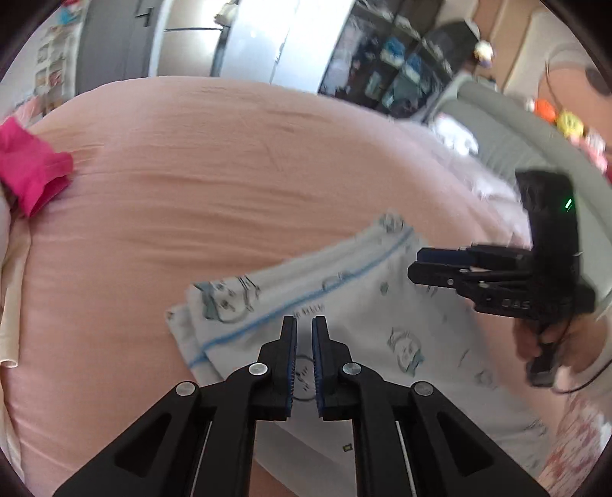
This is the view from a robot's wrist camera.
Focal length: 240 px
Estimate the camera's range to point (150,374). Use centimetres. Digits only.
9.9
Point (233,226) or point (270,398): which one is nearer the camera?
point (270,398)
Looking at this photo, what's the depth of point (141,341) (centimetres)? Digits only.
10.9
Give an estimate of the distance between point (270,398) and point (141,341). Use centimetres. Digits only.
9.4
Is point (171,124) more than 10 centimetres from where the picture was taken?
Yes
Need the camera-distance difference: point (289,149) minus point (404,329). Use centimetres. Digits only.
17.4
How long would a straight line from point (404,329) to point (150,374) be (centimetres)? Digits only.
17.8
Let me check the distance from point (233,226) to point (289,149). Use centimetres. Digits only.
20.7
